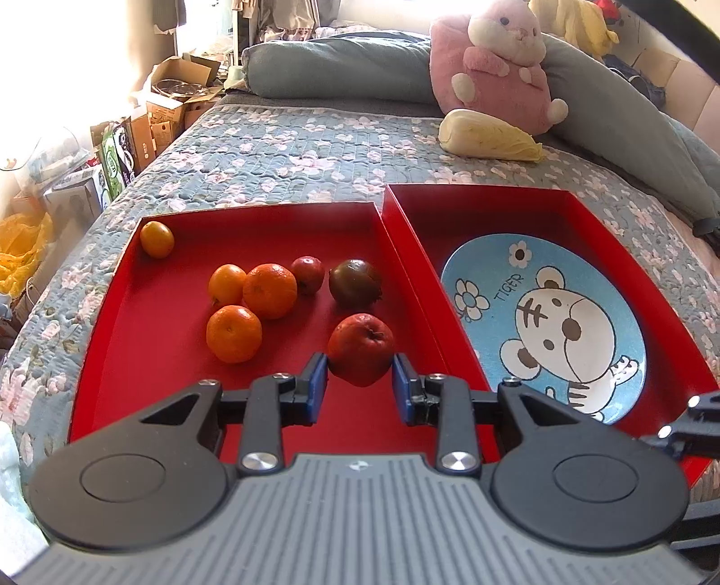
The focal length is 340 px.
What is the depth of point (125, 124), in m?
1.089
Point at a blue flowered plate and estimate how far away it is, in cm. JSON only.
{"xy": [541, 317], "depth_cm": 27.0}
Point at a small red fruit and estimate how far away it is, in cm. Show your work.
Pixel: (361, 346)
Edges: (345, 380), (377, 318)
Size in the image = √((377 − 345)² + (380 − 318)²) = 70 px
Real size ≈ 3.1 cm
Distance from the camera = focal length × real size / size in the image = 340 × 3.1 / 70 = 15.1 cm
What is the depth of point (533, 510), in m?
0.042
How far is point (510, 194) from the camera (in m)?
0.319
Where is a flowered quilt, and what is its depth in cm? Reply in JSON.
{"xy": [243, 155], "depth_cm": 45.1}
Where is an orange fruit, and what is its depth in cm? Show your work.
Pixel: (271, 287)
Edges: (270, 263), (270, 318)
Size in the image = 318 − 263 = 55 px
Real size ≈ 4.0 cm
Distance from the camera = focal length × real size / size in the image = 340 × 4.0 / 55 = 24.7 cm
